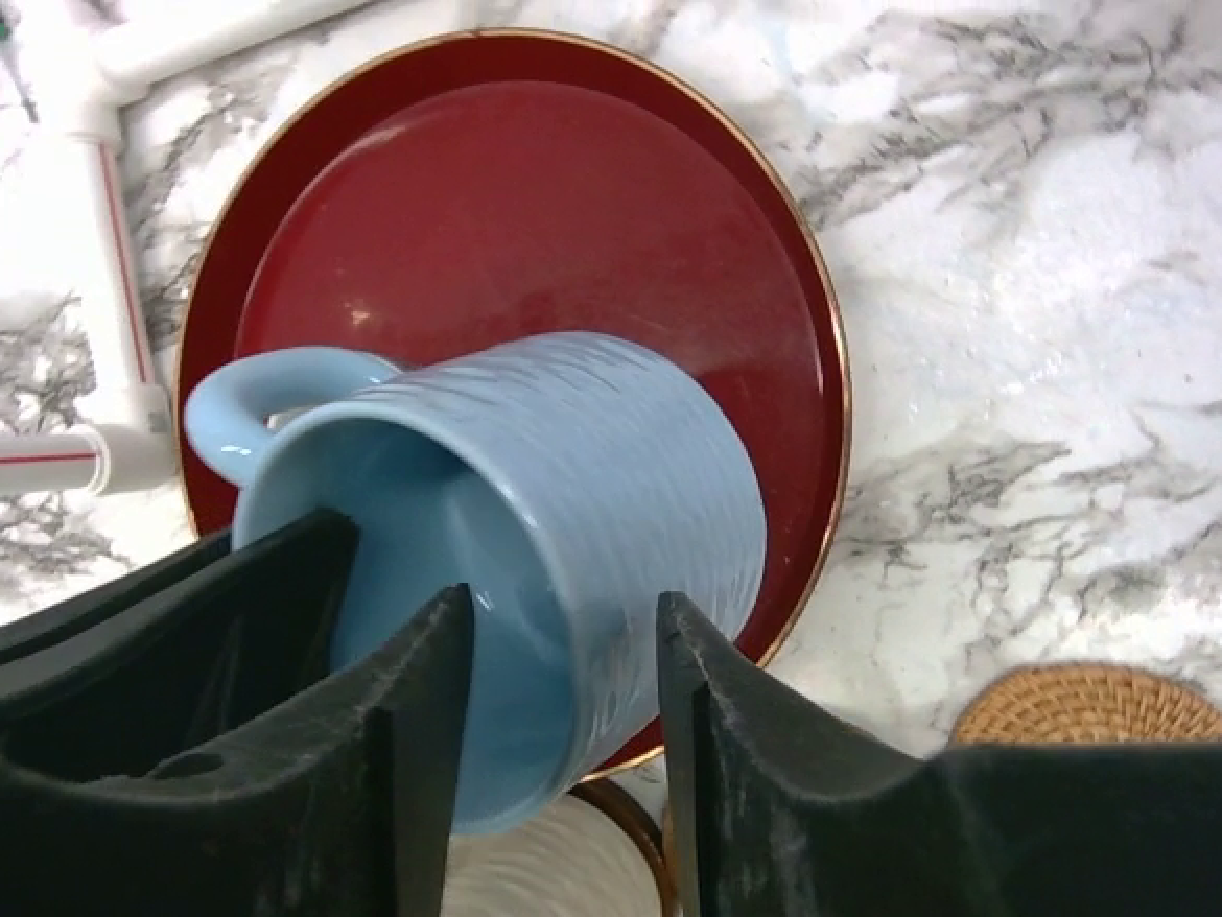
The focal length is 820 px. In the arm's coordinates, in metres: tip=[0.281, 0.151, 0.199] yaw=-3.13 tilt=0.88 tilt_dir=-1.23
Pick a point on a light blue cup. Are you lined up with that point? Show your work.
Light blue cup: at (554, 473)
Spot straight below the gripper: (563, 612)
Offset right in the image ≈ -0.002 m
Offset up in the image ≈ 0.026 m
Image right, in the arm's axes = (cos(yaw), sin(yaw)) = (cos(-3.13), sin(-3.13)) = (-1.000, -0.012)
Image up, in the arm's axes = (-sin(yaw), cos(yaw)) = (0.012, -1.000)
Move = offset right · image right + offset up · image up = -0.002 · (-1.000, -0.012) + 0.026 · (0.012, -1.000) = (0.002, -0.026) m
New position = tip + move = (0.281, 0.151) + (0.002, -0.026) = (0.283, 0.125) m
Length of the move = √(0.002² + (-0.026)²) = 0.026 m
Lined up (within 0.02 m)? 0.026 ≥ 0.02, so no
